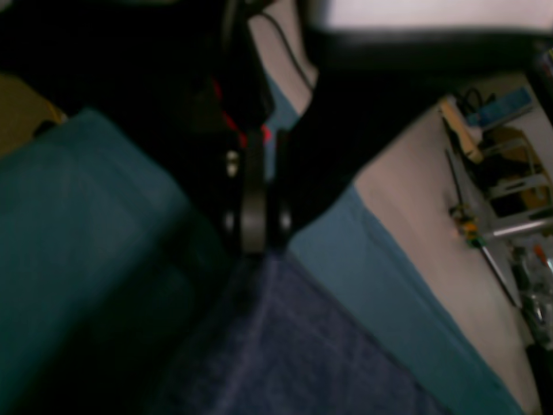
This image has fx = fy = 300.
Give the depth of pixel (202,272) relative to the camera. Close to 11.9 cm.
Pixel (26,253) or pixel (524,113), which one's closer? Pretty sure it's pixel (26,253).
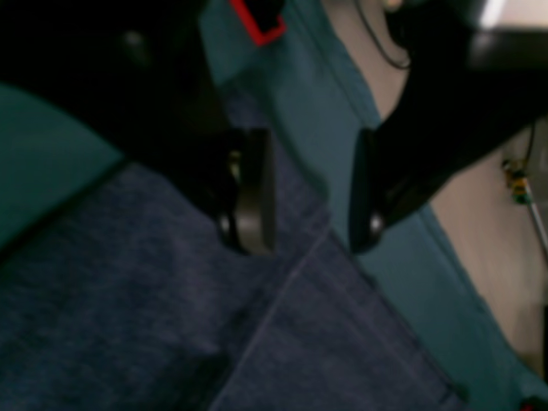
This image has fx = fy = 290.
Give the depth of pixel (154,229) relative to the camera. Close to 15.4 cm.
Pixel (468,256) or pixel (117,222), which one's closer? Pretty sure it's pixel (117,222).
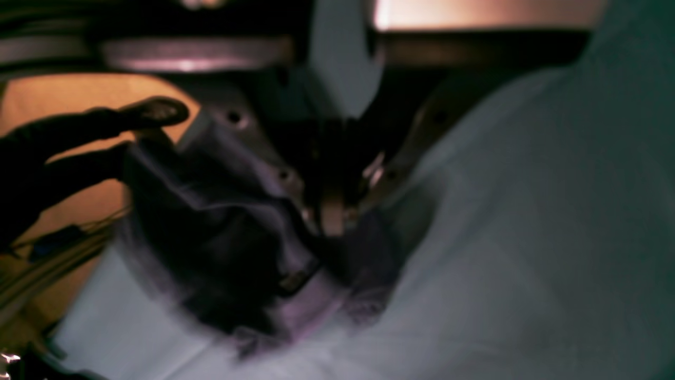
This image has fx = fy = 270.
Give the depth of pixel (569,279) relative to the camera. Close to 24.6 cm.
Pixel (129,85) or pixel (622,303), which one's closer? Pretty sure it's pixel (622,303).
